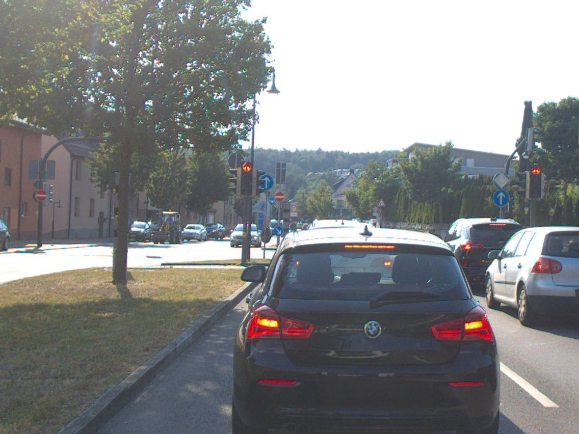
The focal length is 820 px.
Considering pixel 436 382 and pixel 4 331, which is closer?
pixel 436 382

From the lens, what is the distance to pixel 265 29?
17.1 meters

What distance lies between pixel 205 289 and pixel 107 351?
8.48 m

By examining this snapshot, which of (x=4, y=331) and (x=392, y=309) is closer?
(x=392, y=309)

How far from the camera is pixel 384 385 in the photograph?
4877 millimetres

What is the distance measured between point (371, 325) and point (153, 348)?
15.5 ft

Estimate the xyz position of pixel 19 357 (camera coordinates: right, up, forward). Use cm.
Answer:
(-265, -131, 824)

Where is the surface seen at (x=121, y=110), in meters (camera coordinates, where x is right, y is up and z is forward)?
(-3.39, 2.06, 16.83)

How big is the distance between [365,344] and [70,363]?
3957mm

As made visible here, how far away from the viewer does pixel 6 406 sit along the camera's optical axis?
6111 mm

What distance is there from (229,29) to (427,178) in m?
46.4

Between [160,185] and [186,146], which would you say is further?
[160,185]

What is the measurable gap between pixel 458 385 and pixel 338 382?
0.76m

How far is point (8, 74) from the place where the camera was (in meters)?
6.54

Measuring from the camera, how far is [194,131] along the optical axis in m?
16.5

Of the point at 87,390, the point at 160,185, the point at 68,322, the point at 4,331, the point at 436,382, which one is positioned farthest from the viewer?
the point at 160,185

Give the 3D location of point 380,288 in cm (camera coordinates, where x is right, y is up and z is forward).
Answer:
(59, -45, 533)

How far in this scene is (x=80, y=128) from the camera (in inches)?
627

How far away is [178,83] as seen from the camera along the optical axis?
15.5m

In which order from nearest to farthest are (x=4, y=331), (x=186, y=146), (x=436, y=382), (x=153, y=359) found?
(x=436, y=382)
(x=153, y=359)
(x=4, y=331)
(x=186, y=146)

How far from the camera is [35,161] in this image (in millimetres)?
56046

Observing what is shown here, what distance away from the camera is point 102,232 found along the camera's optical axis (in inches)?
2751

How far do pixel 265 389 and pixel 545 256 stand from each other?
814 cm
